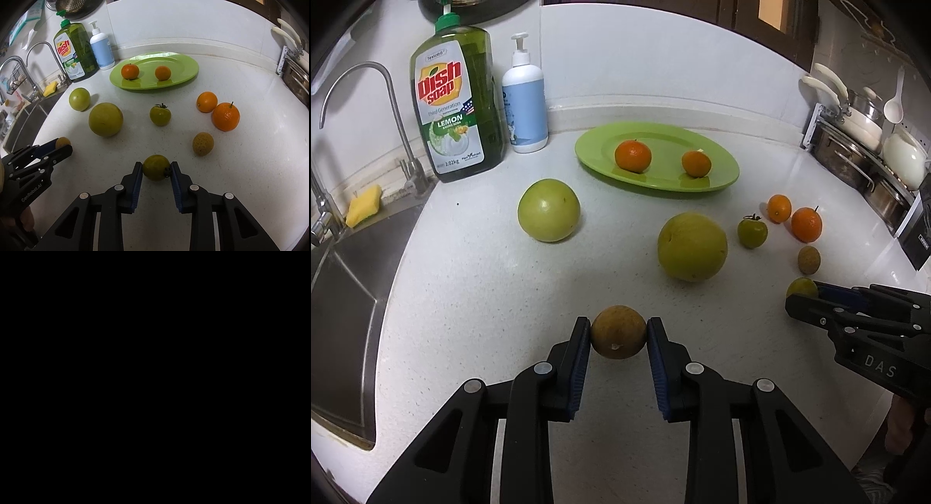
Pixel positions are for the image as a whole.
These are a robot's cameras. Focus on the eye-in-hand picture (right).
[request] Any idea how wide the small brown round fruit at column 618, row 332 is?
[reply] Looks like 2.7 centimeters.
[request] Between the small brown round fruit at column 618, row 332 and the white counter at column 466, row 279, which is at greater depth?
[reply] The white counter is further.
